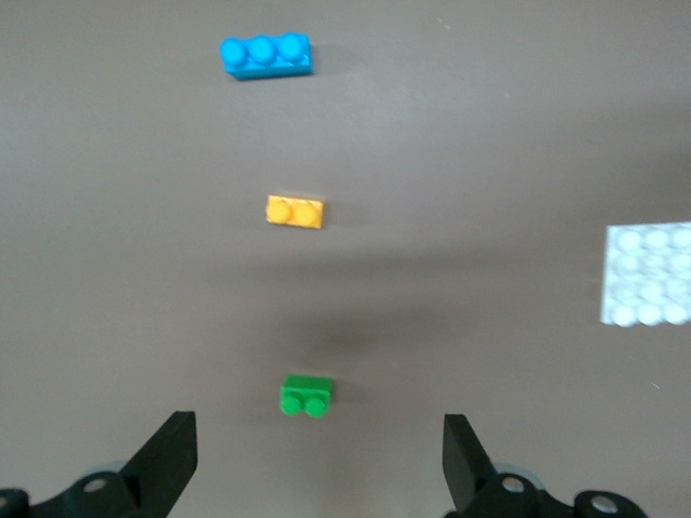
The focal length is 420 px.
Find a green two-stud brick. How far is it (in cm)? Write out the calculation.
Position in the image: (303, 393)
Edges: (281, 394), (331, 399)
Size in pixels = sqrt((331 - 281)^2 + (399 - 394)^2) = 50 px
Real size: about 6.4 cm
Distance from the camera = focal length * real size / size in pixels = 420 * 6.4 / 50 = 53.8 cm
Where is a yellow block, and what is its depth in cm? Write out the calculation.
Position in the image: (284, 210)
Edges: (266, 208), (321, 215)
Size in pixels = sqrt((321 - 266)^2 + (215 - 208)^2) = 55 px
Real size: about 6.6 cm
Distance from the camera = focal length * real size / size in pixels = 420 * 6.6 / 55 = 50.4 cm
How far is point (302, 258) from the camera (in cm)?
54.2
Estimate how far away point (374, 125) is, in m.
0.500
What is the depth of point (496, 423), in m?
0.585
